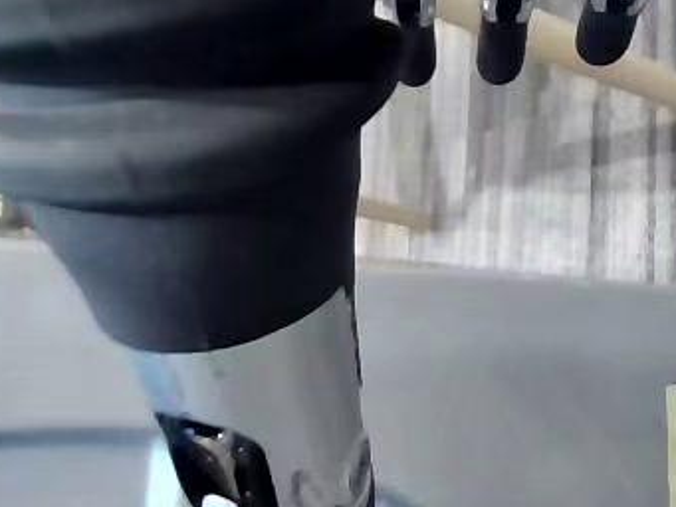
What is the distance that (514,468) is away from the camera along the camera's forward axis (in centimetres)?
26.1

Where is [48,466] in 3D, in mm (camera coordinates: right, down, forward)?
(-80, 59, 187)

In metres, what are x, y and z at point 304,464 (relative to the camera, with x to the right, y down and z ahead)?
(-0.004, 0.025, 0.076)

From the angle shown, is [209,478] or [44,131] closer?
[44,131]

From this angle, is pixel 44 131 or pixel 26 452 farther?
pixel 26 452

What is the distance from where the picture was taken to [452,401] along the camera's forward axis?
0.252 metres

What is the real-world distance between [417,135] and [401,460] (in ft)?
2.144

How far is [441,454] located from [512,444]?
3.9 cm

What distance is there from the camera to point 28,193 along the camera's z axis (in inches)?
2.21

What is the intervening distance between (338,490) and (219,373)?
1.02 inches

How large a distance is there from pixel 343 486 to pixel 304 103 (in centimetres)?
5.2

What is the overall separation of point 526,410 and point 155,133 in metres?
0.252

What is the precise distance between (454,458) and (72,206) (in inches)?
8.76

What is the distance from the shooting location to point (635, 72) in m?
0.392

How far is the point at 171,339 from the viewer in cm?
6.5

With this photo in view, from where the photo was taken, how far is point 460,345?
258mm

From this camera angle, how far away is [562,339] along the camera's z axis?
0.931 ft

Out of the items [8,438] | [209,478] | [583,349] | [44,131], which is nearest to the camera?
[44,131]

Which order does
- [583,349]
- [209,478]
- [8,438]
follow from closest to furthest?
[209,478] < [8,438] < [583,349]

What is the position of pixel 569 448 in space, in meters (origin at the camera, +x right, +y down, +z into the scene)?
(0.109, 0.091, 0.277)

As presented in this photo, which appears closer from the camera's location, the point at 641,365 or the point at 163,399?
the point at 163,399

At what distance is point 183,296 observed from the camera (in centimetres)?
6.2

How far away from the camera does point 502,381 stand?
26.4 centimetres
